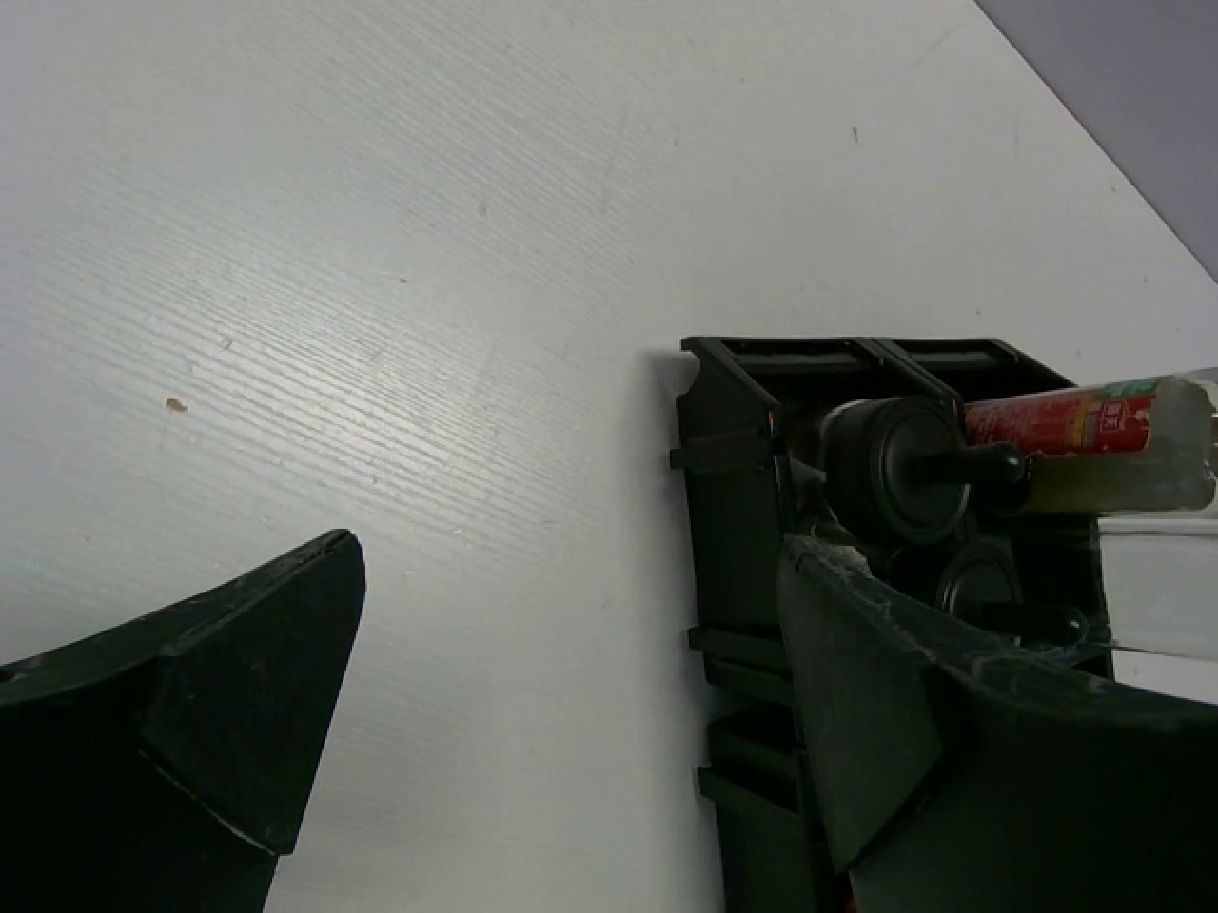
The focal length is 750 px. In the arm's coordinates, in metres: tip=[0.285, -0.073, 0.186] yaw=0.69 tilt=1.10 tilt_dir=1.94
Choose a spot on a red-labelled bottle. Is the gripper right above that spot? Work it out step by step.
Red-labelled bottle: pixel (1076, 419)
Where the gripper would land: (354, 549)
Error right in the picture ≈ 0.282 m
Error up in the picture ≈ 0.060 m
Picture right, in the arm's axes = (cos(yaw), sin(yaw)) = (cos(0.69), sin(0.69)) = (0.771, 0.637)
Picture up, in the arm's axes = (-sin(yaw), cos(yaw)) = (-0.637, 0.771)
Move = error right × picture right + error up × picture up = 0.282 × (0.771, 0.637) + 0.060 × (-0.637, 0.771) = (0.179, 0.226) m
Goal = tip + move = (0.285, -0.073) + (0.179, 0.226) = (0.464, 0.153) m
Distance to move = √(0.179² + 0.226²) = 0.288 m
Lined up (within 0.02 m)? 0.288 ≥ 0.02, so no
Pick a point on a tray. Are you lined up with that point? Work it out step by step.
Tray: pixel (733, 495)
Where the gripper would land: (354, 549)
Error right in the picture ≈ 0.152 m
Error up in the picture ≈ 0.025 m
Picture right, in the arm's axes = (cos(yaw), sin(yaw)) = (cos(0.69), sin(0.69)) = (0.771, 0.637)
Picture up, in the arm's axes = (-sin(yaw), cos(yaw)) = (-0.637, 0.771)
Move = error right × picture right + error up × picture up = 0.152 × (0.771, 0.637) + 0.025 × (-0.637, 0.771) = (0.101, 0.116) m
Goal = tip + move = (0.285, -0.073) + (0.101, 0.116) = (0.386, 0.043) m
Distance to move = √(0.101² + 0.116²) = 0.154 m
Lined up (within 0.02 m)? 0.154 ≥ 0.02, so no
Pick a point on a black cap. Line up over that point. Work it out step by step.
Black cap: pixel (895, 466)
Where the gripper would land: (354, 549)
Error right in the picture ≈ 0.177 m
Error up in the picture ≈ 0.033 m
Picture right, in the arm's axes = (cos(yaw), sin(yaw)) = (cos(0.69), sin(0.69)) = (0.771, 0.637)
Picture up, in the arm's axes = (-sin(yaw), cos(yaw)) = (-0.637, 0.771)
Move = error right × picture right + error up × picture up = 0.177 × (0.771, 0.637) + 0.033 × (-0.637, 0.771) = (0.115, 0.138) m
Goal = tip + move = (0.285, -0.073) + (0.115, 0.138) = (0.400, 0.065) m
Distance to move = √(0.115² + 0.138²) = 0.180 m
Already lined up (within 0.02 m)? 0.180 ≥ 0.02, so no
